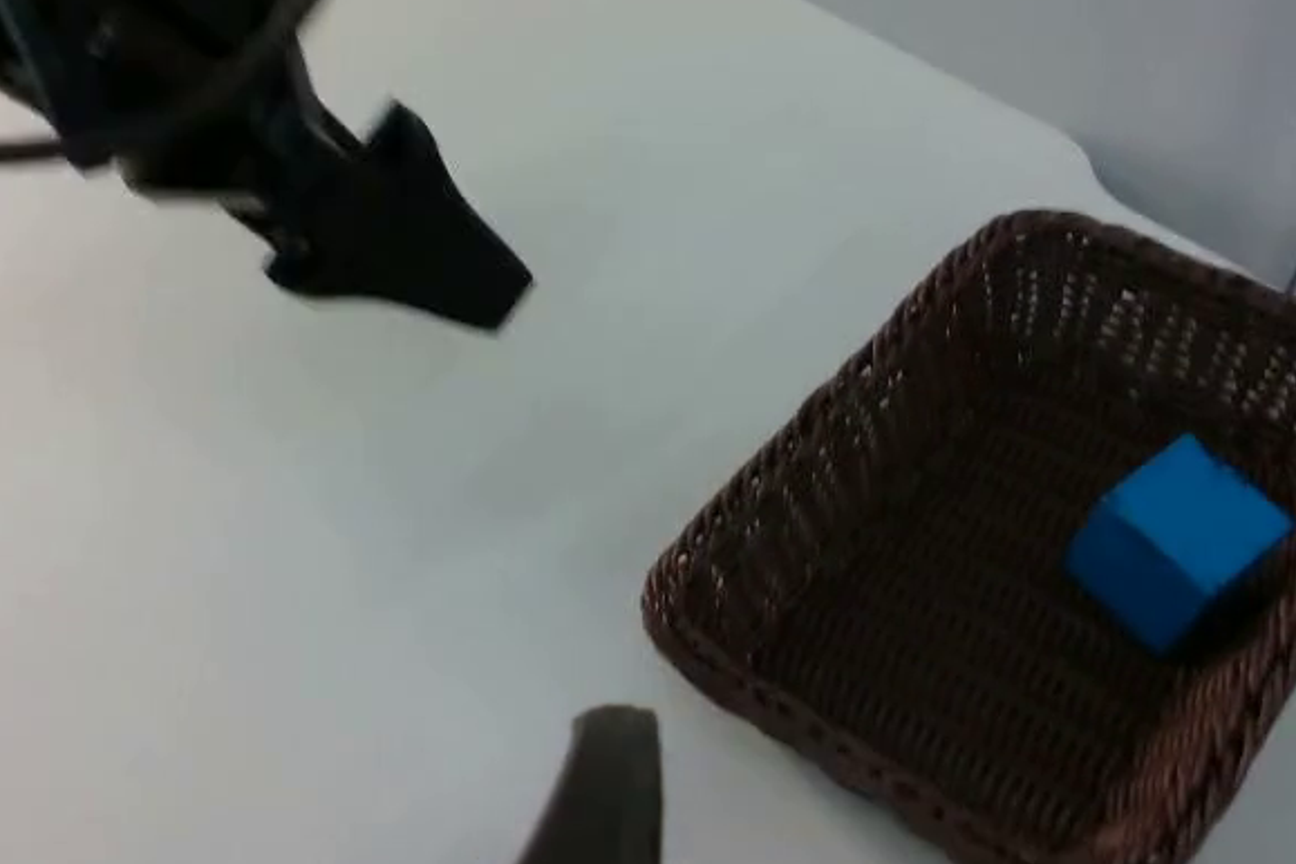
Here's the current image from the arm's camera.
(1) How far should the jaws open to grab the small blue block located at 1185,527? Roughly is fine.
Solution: 7 cm
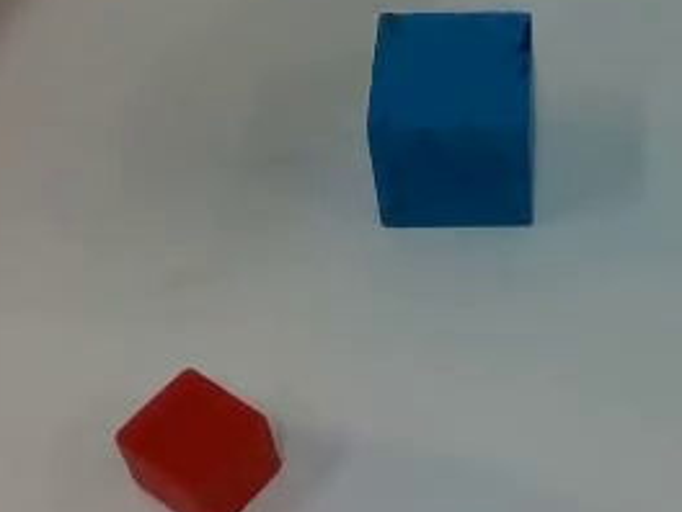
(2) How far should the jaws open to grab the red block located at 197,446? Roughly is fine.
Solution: 4 cm
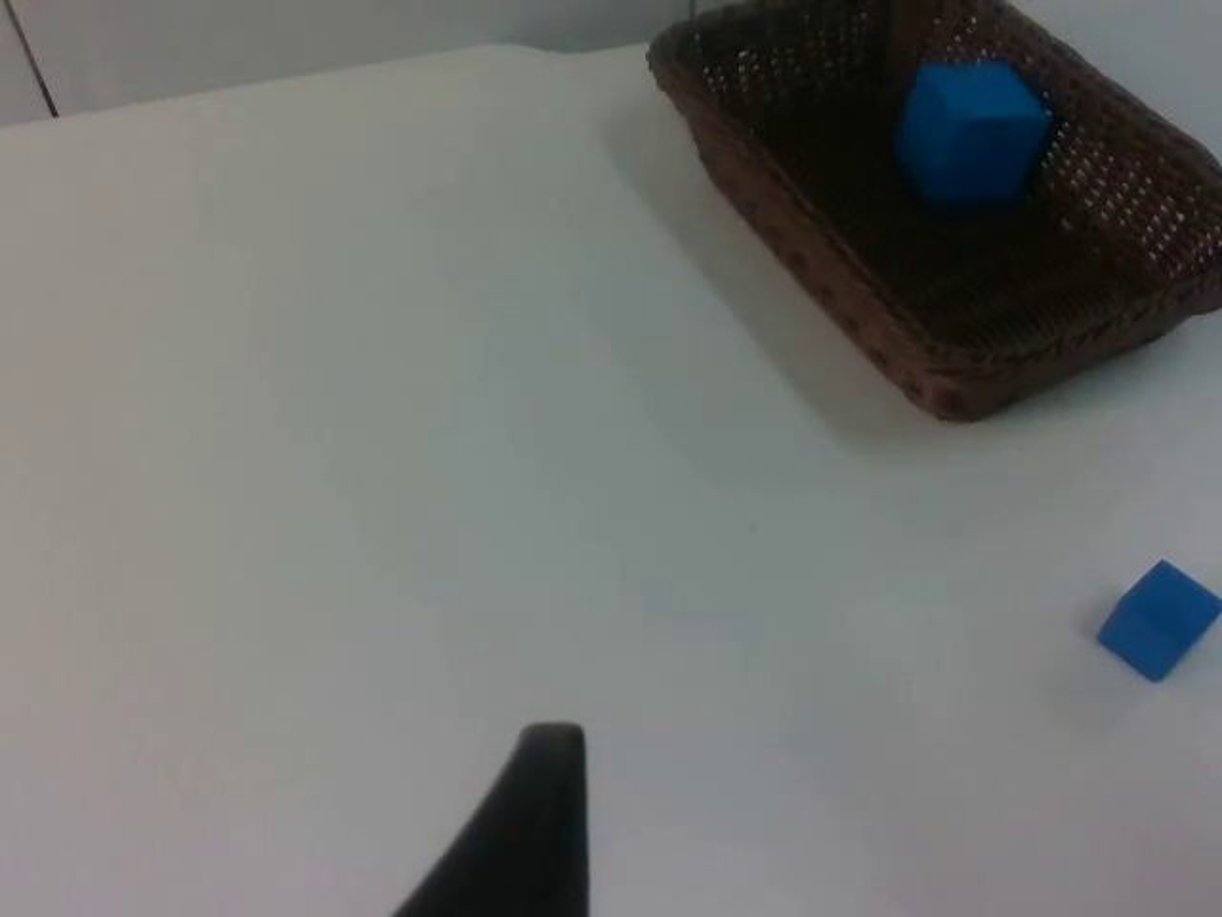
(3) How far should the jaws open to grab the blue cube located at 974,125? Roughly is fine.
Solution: 7 cm
